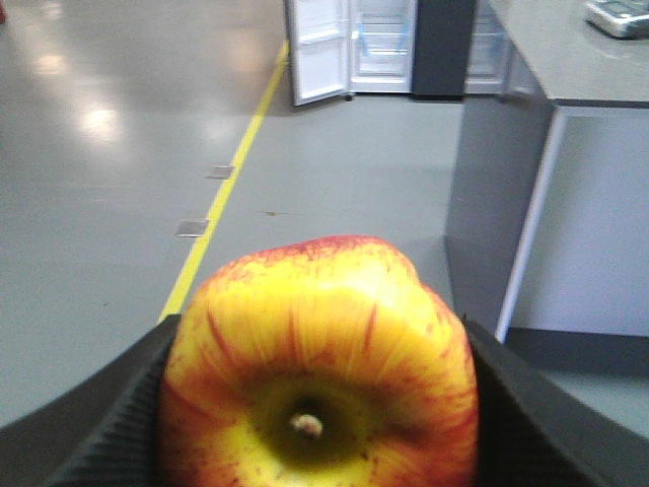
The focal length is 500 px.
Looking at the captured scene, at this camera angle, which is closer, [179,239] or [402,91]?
[179,239]

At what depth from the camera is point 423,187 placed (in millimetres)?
2294

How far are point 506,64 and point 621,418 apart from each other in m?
1.00

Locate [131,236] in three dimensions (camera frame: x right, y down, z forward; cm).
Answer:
(-78.5, 3.7, 205.8)

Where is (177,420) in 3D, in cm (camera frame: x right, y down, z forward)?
(-2.6, 3.5, 9.1)

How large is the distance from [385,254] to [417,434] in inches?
1.30

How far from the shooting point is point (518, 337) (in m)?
1.60

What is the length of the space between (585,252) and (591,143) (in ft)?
1.35

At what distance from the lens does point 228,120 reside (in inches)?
113.99

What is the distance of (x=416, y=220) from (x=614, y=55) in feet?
3.78

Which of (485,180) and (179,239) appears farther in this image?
(179,239)

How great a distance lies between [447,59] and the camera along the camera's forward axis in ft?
9.41

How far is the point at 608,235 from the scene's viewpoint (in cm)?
136.7

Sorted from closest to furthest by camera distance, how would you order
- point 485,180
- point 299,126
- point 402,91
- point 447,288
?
point 485,180
point 447,288
point 299,126
point 402,91

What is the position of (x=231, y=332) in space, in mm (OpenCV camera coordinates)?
(-16, 18, 87)

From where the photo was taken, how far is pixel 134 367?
90 millimetres

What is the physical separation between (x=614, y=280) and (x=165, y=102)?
8.596ft

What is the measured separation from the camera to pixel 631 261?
55.96 inches

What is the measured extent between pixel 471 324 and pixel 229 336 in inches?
2.18

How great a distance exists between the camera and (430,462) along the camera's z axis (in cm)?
8.9

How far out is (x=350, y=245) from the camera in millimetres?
100

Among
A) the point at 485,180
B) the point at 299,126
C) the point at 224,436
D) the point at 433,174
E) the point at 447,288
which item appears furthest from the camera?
the point at 299,126

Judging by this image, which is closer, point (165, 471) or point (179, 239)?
point (165, 471)
